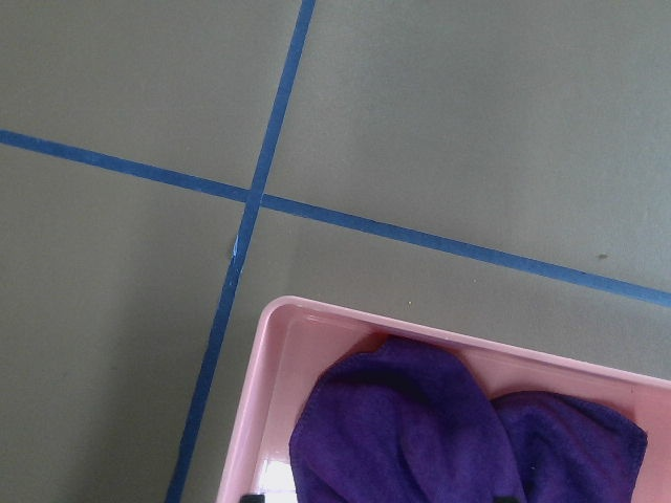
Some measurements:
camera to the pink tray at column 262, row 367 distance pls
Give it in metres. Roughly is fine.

0.27

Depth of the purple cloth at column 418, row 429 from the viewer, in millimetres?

319

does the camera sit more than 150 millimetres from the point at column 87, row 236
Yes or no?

yes

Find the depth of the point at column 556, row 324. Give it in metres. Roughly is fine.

0.36

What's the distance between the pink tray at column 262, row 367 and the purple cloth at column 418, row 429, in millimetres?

120

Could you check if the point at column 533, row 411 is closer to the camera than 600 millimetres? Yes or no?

yes

